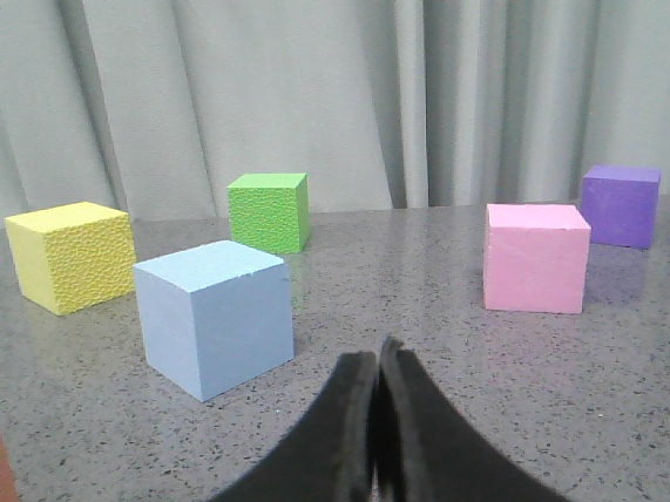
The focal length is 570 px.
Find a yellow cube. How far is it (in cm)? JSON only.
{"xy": [70, 253], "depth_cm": 39.3}
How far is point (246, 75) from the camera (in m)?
0.597
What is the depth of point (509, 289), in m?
0.385
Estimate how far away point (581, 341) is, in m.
0.347
